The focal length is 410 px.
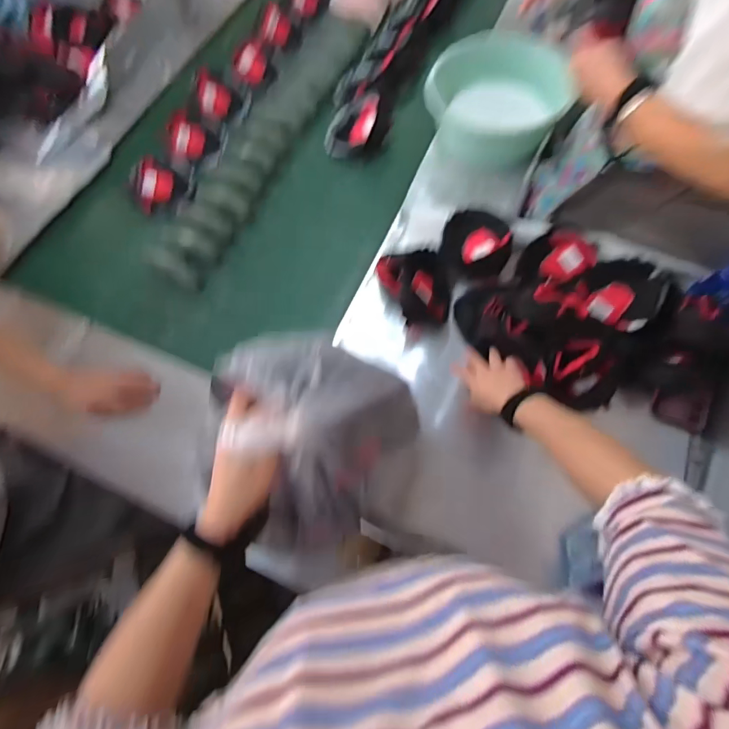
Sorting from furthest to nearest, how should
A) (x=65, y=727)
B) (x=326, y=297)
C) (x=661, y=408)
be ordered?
(x=326, y=297)
(x=661, y=408)
(x=65, y=727)

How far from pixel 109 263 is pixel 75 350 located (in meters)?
0.241

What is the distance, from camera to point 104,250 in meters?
0.968

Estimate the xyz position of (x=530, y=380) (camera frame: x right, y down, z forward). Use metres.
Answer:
(0.268, 0.026, 0.658)

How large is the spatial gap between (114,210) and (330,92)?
0.637m

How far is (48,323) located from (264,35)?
98.5 centimetres

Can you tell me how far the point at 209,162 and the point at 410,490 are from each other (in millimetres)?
910

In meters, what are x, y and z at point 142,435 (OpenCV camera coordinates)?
(-0.423, 0.136, 0.776)

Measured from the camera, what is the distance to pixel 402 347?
797 mm

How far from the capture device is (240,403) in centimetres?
41.6

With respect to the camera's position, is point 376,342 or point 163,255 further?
point 163,255

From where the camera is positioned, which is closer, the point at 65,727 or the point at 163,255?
the point at 65,727

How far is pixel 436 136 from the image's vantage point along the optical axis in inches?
39.12

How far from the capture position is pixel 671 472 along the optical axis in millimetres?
663

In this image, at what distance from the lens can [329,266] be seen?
2.988 feet

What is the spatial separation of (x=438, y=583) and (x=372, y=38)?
141.3 centimetres

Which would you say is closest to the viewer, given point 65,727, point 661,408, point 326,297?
point 65,727

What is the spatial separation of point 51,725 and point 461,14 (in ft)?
5.513

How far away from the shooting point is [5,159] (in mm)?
1038

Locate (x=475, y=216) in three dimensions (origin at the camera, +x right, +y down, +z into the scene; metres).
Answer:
(0.228, -0.302, 0.833)

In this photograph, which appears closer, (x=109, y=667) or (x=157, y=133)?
(x=109, y=667)

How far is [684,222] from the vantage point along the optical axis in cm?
83.2

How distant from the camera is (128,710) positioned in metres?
0.313
